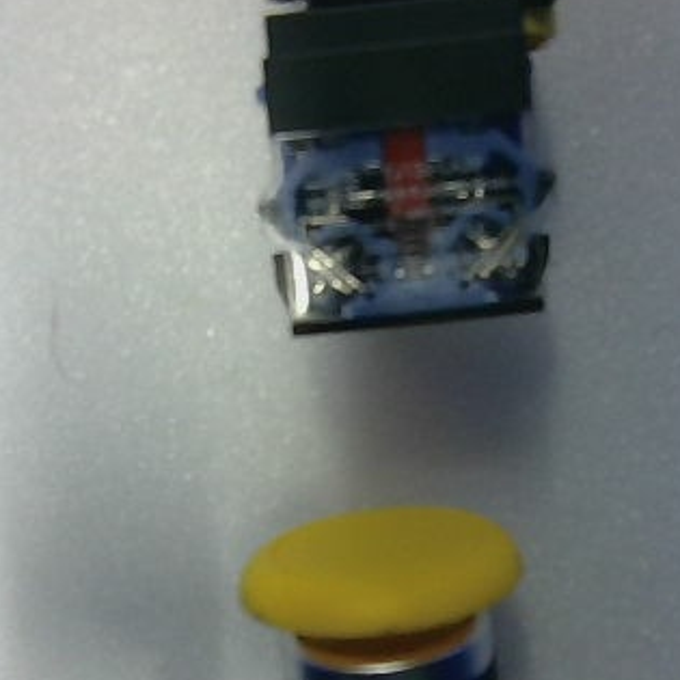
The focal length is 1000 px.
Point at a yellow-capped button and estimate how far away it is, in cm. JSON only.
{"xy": [400, 568], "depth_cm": 13.2}
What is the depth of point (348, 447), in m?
0.158
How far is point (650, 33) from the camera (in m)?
0.151
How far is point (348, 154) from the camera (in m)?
0.123
